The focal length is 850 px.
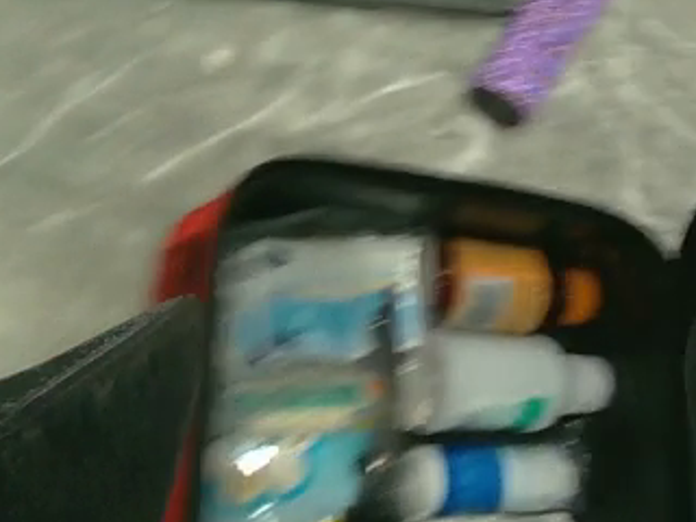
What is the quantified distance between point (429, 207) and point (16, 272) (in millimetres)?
167

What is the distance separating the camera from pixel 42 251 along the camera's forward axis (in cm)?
36.3

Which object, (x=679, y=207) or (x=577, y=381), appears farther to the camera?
(x=679, y=207)

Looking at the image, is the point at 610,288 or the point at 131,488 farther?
the point at 610,288

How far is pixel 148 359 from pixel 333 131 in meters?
0.306

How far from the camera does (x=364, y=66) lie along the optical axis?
0.438 metres

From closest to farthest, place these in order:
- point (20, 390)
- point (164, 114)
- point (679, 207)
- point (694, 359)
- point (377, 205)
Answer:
point (20, 390) → point (694, 359) → point (377, 205) → point (164, 114) → point (679, 207)

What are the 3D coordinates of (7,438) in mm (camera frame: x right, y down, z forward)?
(-35, 18, 95)

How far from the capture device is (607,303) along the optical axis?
0.424m

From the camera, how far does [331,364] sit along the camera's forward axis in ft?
1.195

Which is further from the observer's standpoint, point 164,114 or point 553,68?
point 553,68

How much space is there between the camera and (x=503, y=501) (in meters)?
0.390

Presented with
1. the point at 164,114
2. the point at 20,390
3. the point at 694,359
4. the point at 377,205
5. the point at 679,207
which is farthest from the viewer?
the point at 679,207

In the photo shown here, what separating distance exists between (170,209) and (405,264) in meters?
0.105

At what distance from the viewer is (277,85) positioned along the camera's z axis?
416 mm

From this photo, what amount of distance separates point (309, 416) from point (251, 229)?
0.266ft

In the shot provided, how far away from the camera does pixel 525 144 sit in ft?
1.550

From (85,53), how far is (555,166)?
253 mm

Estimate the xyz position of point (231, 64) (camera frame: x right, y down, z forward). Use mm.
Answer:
(-54, -93, 409)

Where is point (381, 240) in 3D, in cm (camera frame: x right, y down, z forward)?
(1.6, -0.9, 37.9)

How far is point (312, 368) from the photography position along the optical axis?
0.360 m

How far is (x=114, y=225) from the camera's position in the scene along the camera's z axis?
1.233ft

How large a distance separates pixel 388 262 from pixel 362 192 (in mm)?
42
